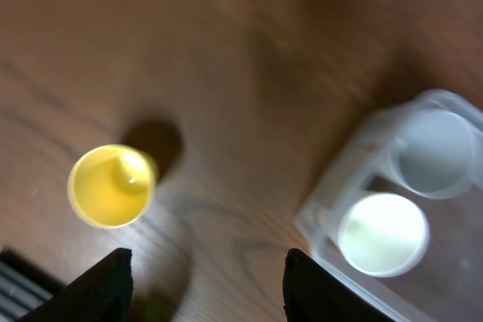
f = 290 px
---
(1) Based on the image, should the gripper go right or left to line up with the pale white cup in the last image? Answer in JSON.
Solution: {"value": "right"}
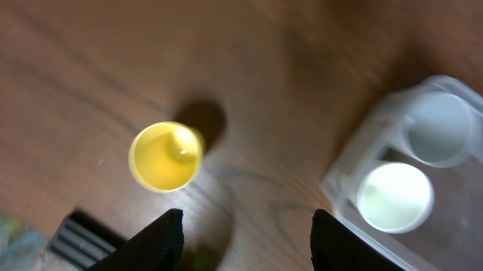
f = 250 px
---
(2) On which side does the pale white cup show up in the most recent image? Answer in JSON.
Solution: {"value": "right"}
